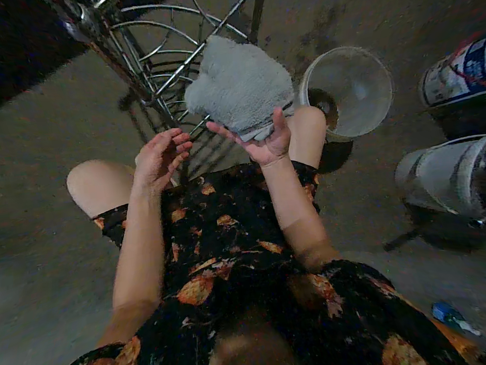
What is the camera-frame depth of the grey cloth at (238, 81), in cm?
34.2
